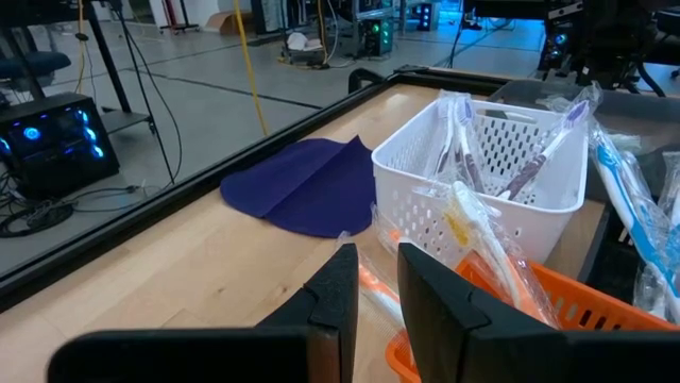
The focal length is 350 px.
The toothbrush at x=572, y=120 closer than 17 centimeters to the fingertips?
No.

